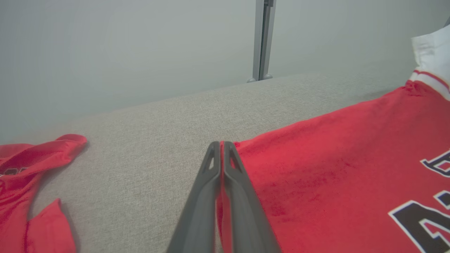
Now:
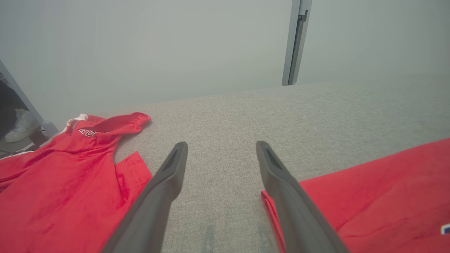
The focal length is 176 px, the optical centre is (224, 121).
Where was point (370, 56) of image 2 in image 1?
[339, 42]
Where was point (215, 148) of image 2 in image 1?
[167, 181]
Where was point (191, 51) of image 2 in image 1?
[146, 46]
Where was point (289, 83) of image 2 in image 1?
[260, 76]
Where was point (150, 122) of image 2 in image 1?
[86, 145]
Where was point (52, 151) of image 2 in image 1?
out of view
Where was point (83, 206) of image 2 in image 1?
out of view
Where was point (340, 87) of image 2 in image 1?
[314, 81]
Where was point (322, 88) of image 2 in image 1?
[295, 83]
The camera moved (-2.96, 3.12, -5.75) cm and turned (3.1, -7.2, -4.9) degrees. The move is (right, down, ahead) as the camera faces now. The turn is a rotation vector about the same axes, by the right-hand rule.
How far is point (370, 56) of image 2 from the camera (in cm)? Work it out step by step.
In image 1: (339, 42)
Lens distortion: too large to triangulate
Depth by eye ≈ 71.0 cm
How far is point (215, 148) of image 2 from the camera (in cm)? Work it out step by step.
In image 1: (167, 181)
Lens distortion: small
Corrected for the turn = (167, 181) rotated by (-3.1, 7.2, 4.9) degrees = (185, 185)
Shift in y = 185 − 148 = 37 px
Pixels from centre = 185 − 121 = 64 px
Depth = (focal length × move down − pixels from centre × move ahead) / shift = (176 × 3.12 − 64 × (-5.75)) / 37 = (549.12 − (-368)) / 37 = 917.12 / 37 = 24.8 cm
